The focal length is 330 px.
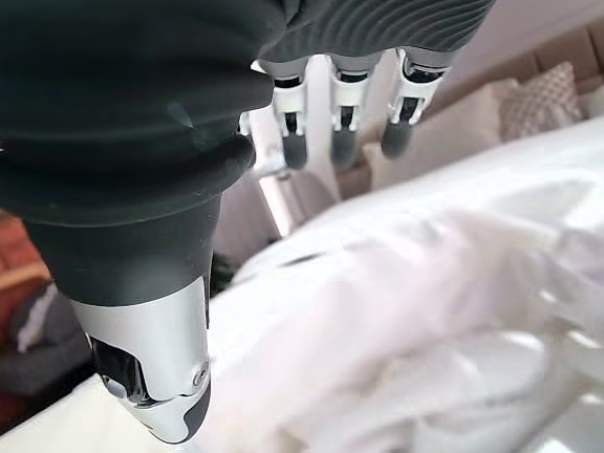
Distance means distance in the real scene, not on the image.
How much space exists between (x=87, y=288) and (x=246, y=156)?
0.04 m

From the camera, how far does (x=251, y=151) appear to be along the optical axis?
0.07m

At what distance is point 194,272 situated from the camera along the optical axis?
0.07m

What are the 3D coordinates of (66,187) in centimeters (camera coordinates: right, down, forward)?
(-3.3, -0.6, 4.6)

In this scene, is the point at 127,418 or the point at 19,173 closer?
the point at 19,173

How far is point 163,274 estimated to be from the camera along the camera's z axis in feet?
0.20

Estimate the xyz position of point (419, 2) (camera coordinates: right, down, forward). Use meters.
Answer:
(0.031, -0.059, 0.091)

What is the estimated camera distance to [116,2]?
0.134ft

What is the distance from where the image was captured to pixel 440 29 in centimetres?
10.3

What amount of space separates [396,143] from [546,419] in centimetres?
17.5

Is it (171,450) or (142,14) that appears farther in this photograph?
(171,450)

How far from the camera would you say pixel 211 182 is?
0.06 meters

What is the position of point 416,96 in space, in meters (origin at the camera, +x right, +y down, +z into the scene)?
(0.051, -0.058, 0.153)

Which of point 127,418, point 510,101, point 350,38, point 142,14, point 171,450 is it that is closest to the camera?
point 142,14

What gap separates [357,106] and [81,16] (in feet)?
0.45

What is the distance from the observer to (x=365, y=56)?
114mm

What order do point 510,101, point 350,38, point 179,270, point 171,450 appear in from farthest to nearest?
1. point 510,101
2. point 171,450
3. point 350,38
4. point 179,270

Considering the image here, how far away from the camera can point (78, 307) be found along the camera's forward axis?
0.06 metres

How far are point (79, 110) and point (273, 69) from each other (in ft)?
0.29

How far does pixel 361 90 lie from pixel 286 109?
3.5cm

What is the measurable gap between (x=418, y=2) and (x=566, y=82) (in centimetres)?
166.3

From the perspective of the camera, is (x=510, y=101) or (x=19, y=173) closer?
(x=19, y=173)

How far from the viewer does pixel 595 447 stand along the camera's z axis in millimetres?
155
